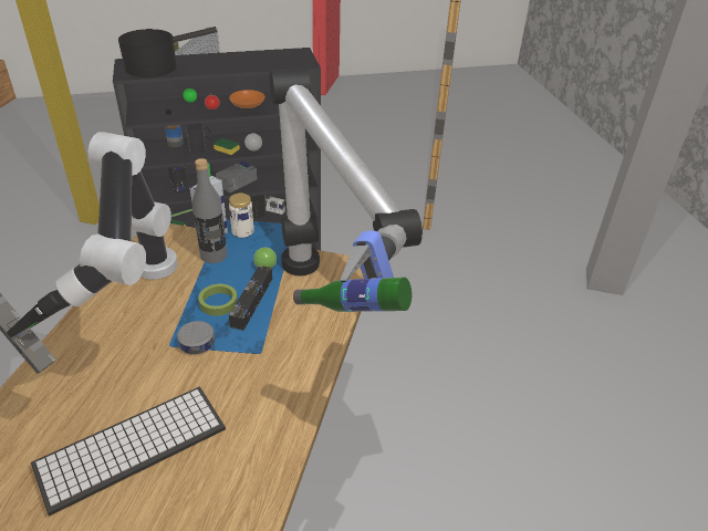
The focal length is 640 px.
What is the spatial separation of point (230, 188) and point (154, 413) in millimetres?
1594

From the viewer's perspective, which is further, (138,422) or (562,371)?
(562,371)

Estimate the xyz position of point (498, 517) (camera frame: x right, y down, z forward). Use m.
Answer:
(0.468, 0.816, 2.066)

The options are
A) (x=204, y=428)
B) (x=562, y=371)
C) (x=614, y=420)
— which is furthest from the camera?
(x=562, y=371)

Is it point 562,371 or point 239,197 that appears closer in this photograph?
point 239,197

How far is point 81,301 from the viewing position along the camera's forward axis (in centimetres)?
126.7

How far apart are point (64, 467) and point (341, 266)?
2.801ft

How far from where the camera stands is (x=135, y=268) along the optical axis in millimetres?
1278

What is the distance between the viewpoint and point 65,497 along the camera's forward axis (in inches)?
47.16

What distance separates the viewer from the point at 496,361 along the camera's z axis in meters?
2.598

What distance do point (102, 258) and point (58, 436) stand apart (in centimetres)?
39.8

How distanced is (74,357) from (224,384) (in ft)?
1.202

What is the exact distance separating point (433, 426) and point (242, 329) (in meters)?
1.043

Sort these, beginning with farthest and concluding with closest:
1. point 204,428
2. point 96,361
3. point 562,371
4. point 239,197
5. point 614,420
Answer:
point 562,371
point 614,420
point 239,197
point 96,361
point 204,428

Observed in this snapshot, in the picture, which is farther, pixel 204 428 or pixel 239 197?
pixel 239 197

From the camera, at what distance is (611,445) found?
2.297 meters

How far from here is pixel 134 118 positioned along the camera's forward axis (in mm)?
2539

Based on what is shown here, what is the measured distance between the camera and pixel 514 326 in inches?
108.60

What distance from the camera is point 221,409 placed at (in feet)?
4.553

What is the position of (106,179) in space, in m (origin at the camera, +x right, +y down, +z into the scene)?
(-0.535, -0.185, 1.379)

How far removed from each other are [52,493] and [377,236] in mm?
788

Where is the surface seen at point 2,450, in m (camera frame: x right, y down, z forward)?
(-0.712, 0.375, 1.291)

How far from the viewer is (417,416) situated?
7.773 ft
